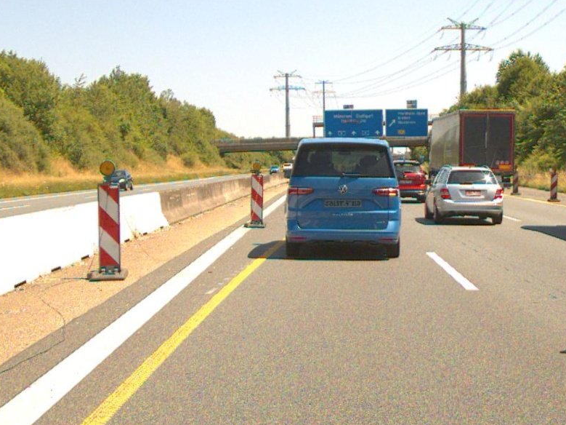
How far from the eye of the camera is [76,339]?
10220mm

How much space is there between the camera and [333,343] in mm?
9965

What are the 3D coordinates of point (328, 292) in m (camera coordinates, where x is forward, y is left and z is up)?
(13.75, -0.53, -0.89)

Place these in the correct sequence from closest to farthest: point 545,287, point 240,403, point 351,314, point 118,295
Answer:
point 240,403 → point 351,314 → point 118,295 → point 545,287

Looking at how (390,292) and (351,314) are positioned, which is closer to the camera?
(351,314)

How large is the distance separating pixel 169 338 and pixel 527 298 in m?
4.83

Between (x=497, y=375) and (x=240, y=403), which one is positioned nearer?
(x=240, y=403)

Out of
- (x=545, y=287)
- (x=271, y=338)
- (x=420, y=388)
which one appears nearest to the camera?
(x=420, y=388)

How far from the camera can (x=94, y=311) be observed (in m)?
12.2

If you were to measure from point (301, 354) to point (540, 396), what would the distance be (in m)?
2.31

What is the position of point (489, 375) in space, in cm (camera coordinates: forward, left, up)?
(845, -149, -112)

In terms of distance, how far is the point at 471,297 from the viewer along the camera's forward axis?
13346mm

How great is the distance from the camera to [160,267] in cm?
1670

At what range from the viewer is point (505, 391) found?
7.83 metres

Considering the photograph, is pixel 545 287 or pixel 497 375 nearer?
pixel 497 375

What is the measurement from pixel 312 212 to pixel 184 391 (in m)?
10.5

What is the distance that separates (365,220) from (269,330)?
7.65 metres

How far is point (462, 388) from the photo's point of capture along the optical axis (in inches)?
315

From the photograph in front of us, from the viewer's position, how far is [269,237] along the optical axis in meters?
23.8

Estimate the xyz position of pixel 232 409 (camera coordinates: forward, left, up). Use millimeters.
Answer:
(7357, 308, -1157)

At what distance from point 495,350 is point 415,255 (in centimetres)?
969

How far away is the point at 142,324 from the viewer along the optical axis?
11.1 m

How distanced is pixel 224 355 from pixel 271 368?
72 cm
